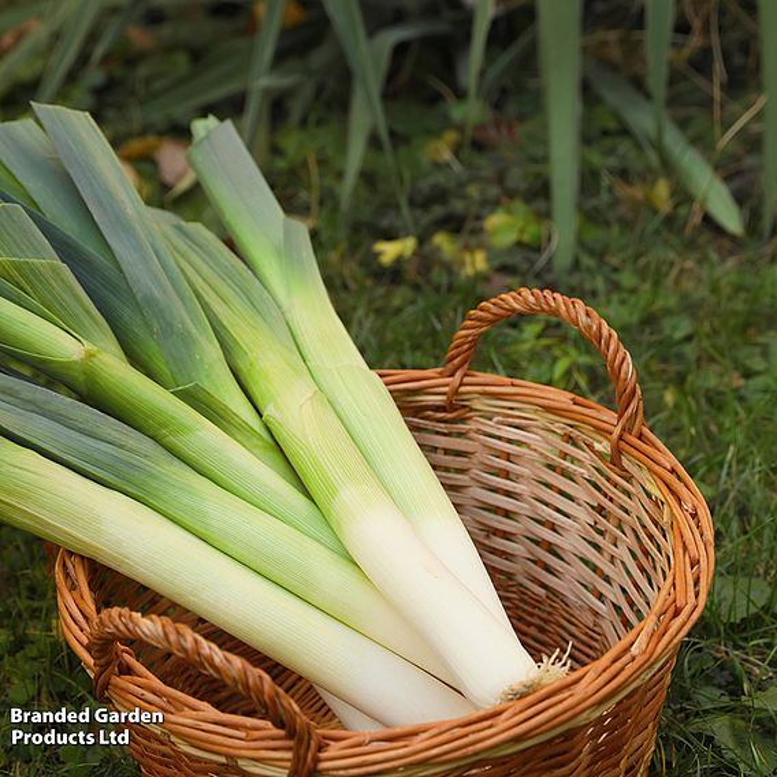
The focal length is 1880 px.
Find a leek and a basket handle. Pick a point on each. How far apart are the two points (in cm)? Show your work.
Leek: pixel (334, 350), depth: about 112.9 cm
Basket handle: pixel (569, 316), depth: about 104.9 cm
Gap across the image: about 13.5 cm
Depth gap = 112.9 - 104.9 = 8.0 cm
Total distance = sqrt(gap across the image^2 + depth gap^2) = sqrt(13.5^2 + 8.0^2) = 15.7 cm
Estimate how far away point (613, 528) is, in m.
1.107
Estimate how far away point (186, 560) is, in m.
1.008
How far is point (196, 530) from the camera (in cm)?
103.0
